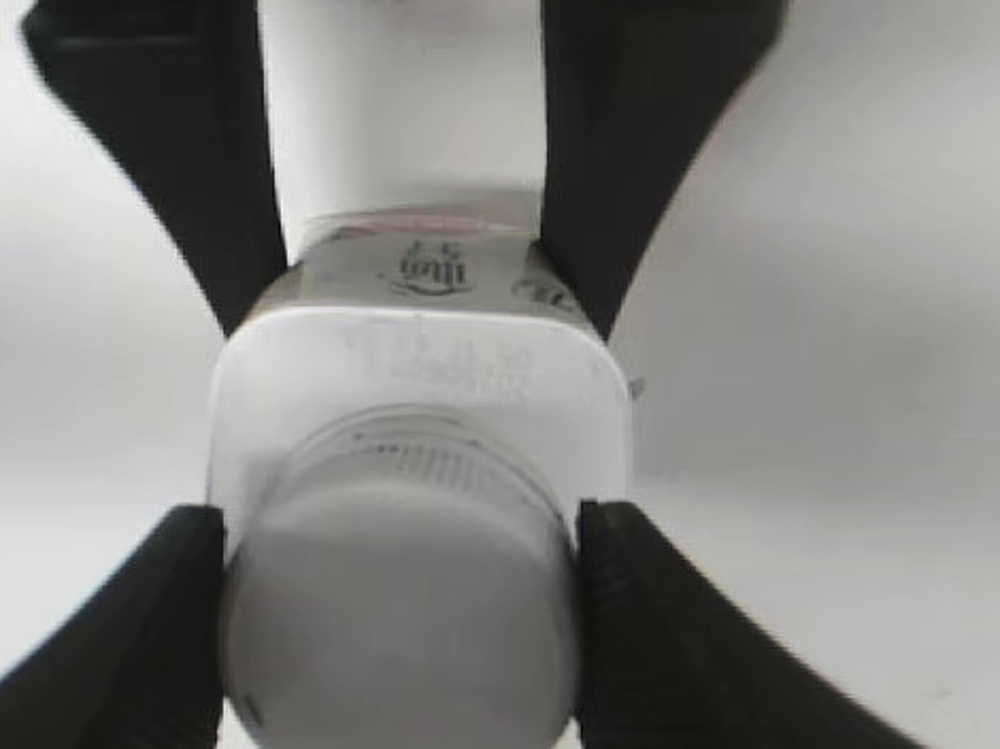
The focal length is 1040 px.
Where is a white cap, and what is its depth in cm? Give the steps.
Location: (401, 645)
Endpoints: (226, 614), (575, 614)
Size in the image = 575 - 226 = 349 px
Real size ~ 3.6 cm
Distance = focal length * real size / size in the image = 1040 * 3.6 / 349 = 10.7 cm
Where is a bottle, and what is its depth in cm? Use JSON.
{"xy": [420, 403], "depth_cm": 13.1}
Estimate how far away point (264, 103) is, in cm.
15.4
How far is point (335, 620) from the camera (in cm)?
10.9
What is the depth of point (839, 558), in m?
0.239
